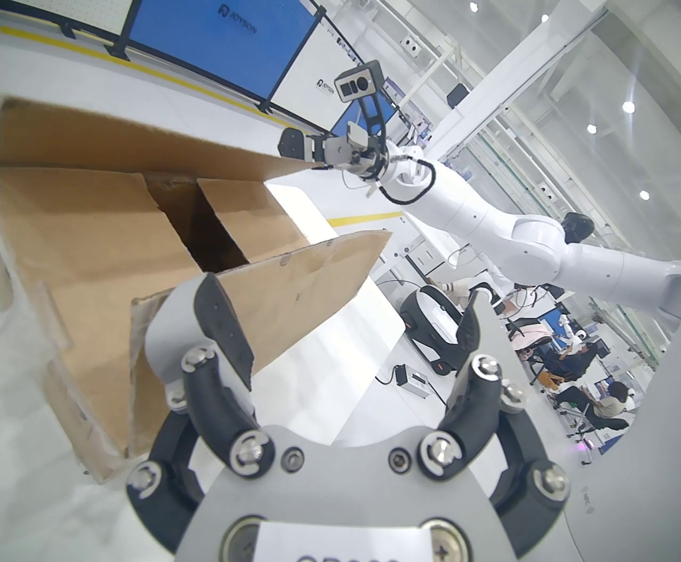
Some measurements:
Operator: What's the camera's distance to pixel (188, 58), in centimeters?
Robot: 190.3 cm
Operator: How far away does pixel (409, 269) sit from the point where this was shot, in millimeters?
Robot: 2944 mm
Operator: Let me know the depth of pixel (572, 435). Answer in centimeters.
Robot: 384.1 cm
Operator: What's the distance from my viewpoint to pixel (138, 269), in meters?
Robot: 0.200 m
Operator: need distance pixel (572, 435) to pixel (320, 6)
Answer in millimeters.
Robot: 6612 mm
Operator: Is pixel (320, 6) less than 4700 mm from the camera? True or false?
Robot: True
